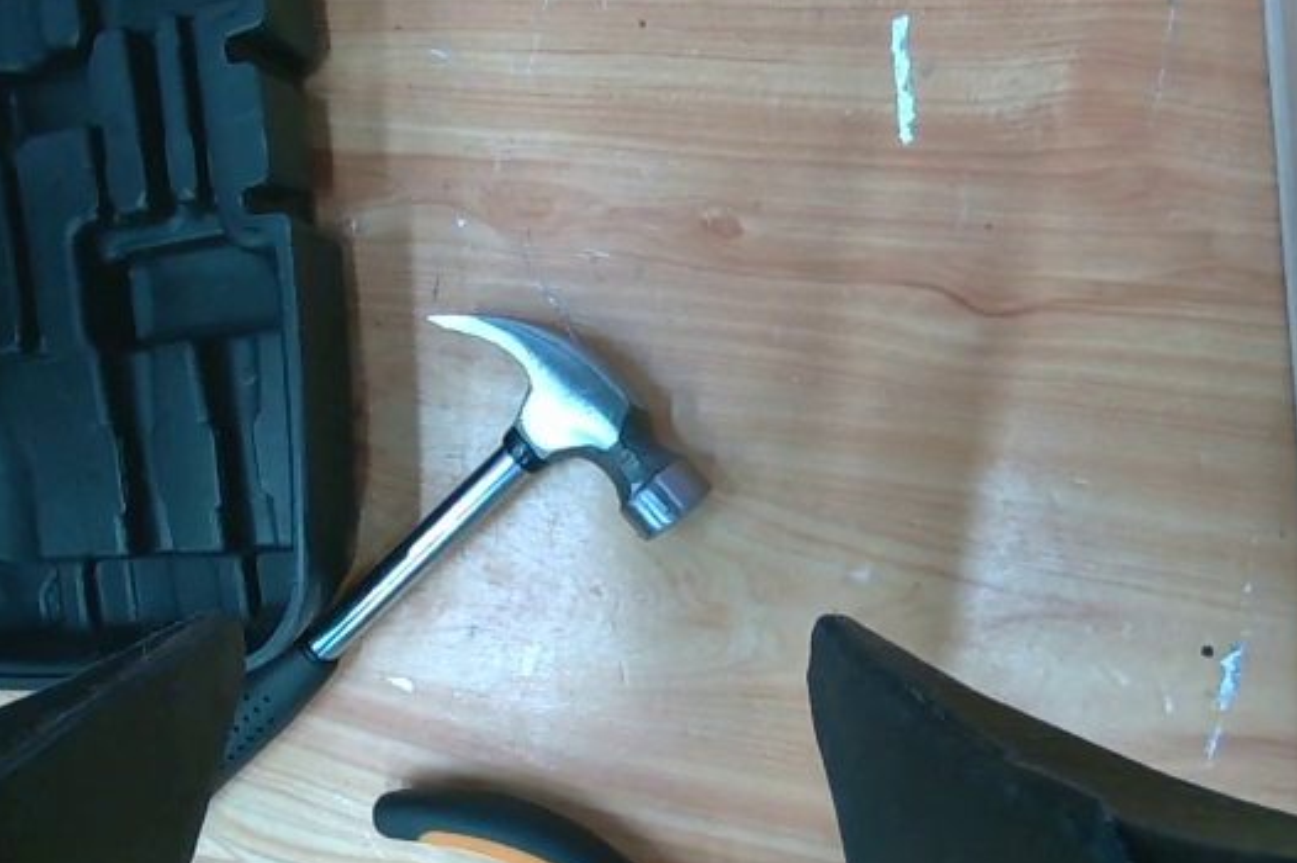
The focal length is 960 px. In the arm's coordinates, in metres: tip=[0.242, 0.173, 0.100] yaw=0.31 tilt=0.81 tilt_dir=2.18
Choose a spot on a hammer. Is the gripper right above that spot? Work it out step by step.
Hammer: at (578, 413)
Going straight down, the gripper lands at: (643, 561)
Gap right in the image ≈ -0.011 m
Gap up in the image ≈ 0.036 m
Image right, in the arm's axes = (cos(yaw), sin(yaw)) = (cos(0.31), sin(0.31)) = (0.952, 0.305)
Image up, in the arm's axes = (-sin(yaw), cos(yaw)) = (-0.305, 0.952)
Move = gap right * image right + gap up * image up = -0.011 * (0.952, 0.305) + 0.036 * (-0.305, 0.952) = (-0.021, 0.031) m
New position = tip + move = (0.242, 0.173) + (-0.021, 0.031) = (0.221, 0.204) m
Length of the move = sqrt((-0.021)^2 + 0.031^2) = 0.037 m
Lined up (within 0.02 m)? 0.037 >= 0.02, so no
